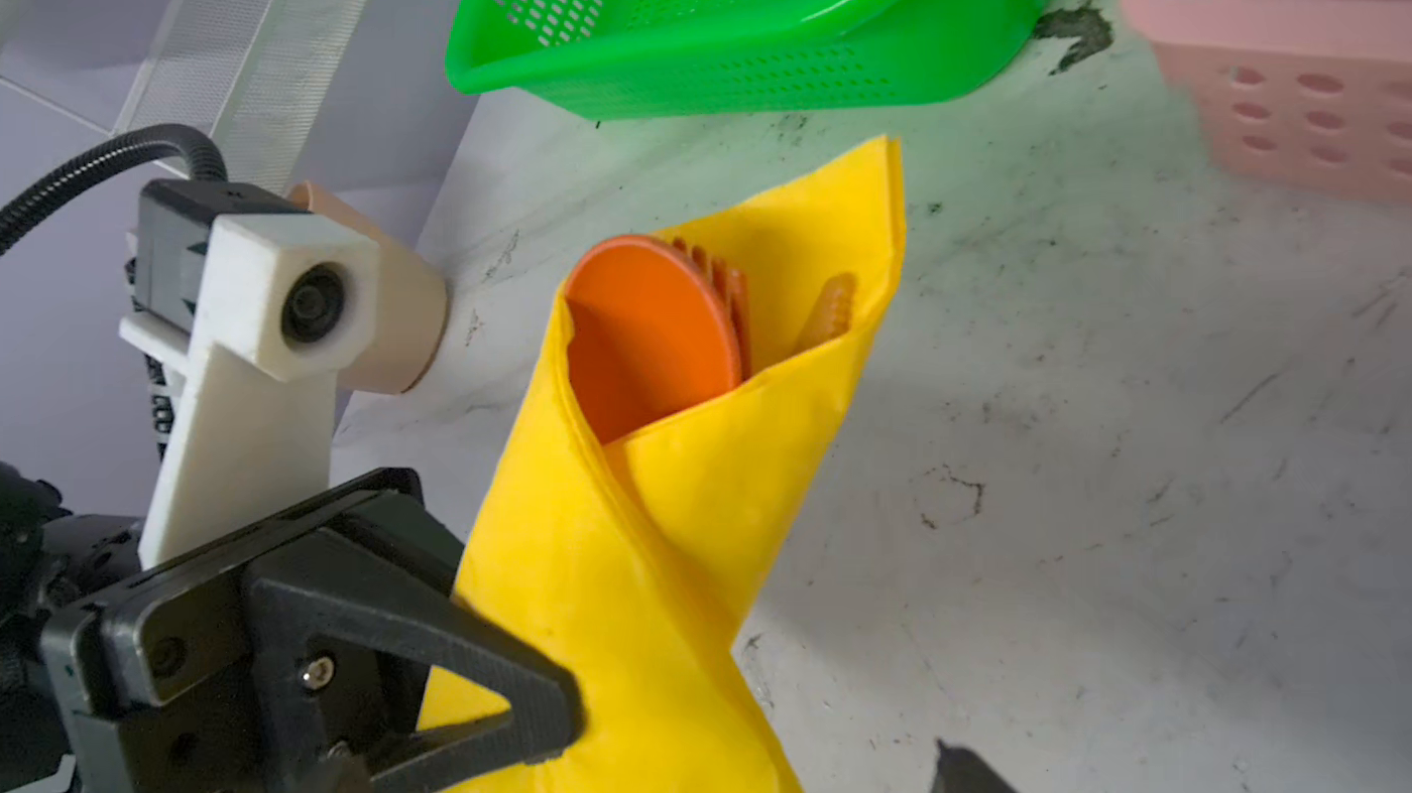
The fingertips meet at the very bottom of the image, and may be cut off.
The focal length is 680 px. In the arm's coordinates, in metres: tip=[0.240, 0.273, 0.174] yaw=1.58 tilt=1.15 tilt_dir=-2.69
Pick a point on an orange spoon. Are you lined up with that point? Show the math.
Orange spoon: pixel (679, 336)
Going straight down, the gripper lands at: (802, 787)
Error right in the image: about 0.012 m (measured parallel to the ground, though from here the point appears left of the landing spot)
Error up in the image: about 0.066 m
Image right, in the arm's axes = (cos(yaw), sin(yaw)) = (cos(1.58), sin(1.58)) = (-0.009, 1.000)
Image up, in the arm's axes = (-sin(yaw), cos(yaw)) = (-1.000, -0.009)
Move = error right * image right + error up * image up = 0.012 * (-0.009, 1.000) + 0.066 * (-1.000, -0.009) = (-0.066, 0.011) m
Target = tip + move = (0.240, 0.273) + (-0.066, 0.011) = (0.174, 0.284) m
Distance to move = sqrt((-0.066)^2 + 0.011^2) = 0.067 m
Lined up (within 0.02 m)? 0.067 >= 0.02, so no
